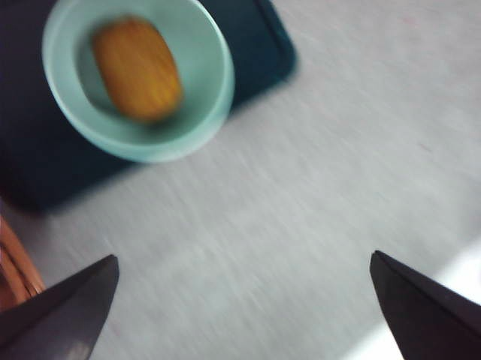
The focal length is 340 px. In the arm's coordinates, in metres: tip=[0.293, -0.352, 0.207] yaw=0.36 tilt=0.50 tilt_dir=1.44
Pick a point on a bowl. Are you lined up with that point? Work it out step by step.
Bowl: pixel (212, 112)
Going straight down, the gripper lands at: (195, 229)
Error right in the picture ≈ 0.007 m
Error up in the picture ≈ 0.092 m
Picture right, in the arm's axes = (cos(yaw), sin(yaw)) = (cos(0.36), sin(0.36)) = (0.936, 0.352)
Picture up, in the arm's axes = (-sin(yaw), cos(yaw)) = (-0.352, 0.936)
Move = error right × picture right + error up × picture up = 0.007 × (0.936, 0.352) + 0.092 × (-0.352, 0.936) = (-0.026, 0.089) m
Target = tip + move = (0.293, -0.352) + (-0.026, 0.089) = (0.267, -0.263) m
Distance to move = √((-0.026)² + 0.089²) = 0.093 m
Lined up (within 0.02 m)? 0.093 ≥ 0.02, so no
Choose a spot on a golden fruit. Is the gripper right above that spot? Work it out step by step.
Golden fruit: pixel (137, 69)
Going straight down, the gripper lands at: (195, 229)
Error right in the picture ≈ -0.049 m
Error up in the picture ≈ 0.121 m
Picture right, in the arm's axes = (cos(yaw), sin(yaw)) = (cos(0.36), sin(0.36)) = (0.936, 0.352)
Picture up, in the arm's axes = (-sin(yaw), cos(yaw)) = (-0.352, 0.936)
Move = error right × picture right + error up × picture up = -0.049 × (0.936, 0.352) + 0.121 × (-0.352, 0.936) = (-0.088, 0.096) m
Target = tip + move = (0.293, -0.352) + (-0.088, 0.096) = (0.205, -0.256) m
Distance to move = √((-0.088)² + 0.096²) = 0.130 m
Lined up (within 0.02 m)? 0.130 ≥ 0.02, so no
